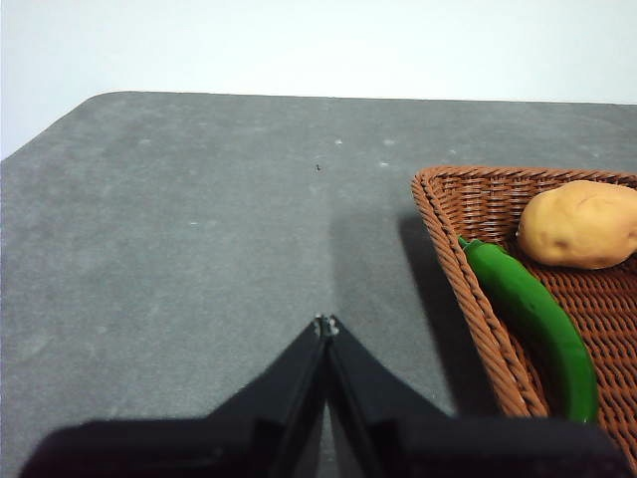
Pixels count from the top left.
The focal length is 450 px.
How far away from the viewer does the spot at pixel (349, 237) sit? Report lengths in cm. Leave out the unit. 39.1
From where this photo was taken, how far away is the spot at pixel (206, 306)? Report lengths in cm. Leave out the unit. 31.1
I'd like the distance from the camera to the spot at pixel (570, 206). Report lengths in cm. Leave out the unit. 31.4
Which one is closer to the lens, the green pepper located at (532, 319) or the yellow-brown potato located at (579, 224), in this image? green pepper
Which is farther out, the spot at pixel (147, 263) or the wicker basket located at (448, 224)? spot at pixel (147, 263)
